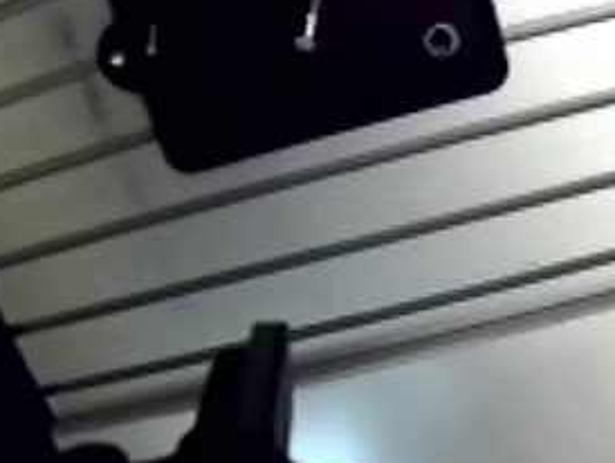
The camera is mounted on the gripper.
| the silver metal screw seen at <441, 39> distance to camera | 46.1 centimeters |
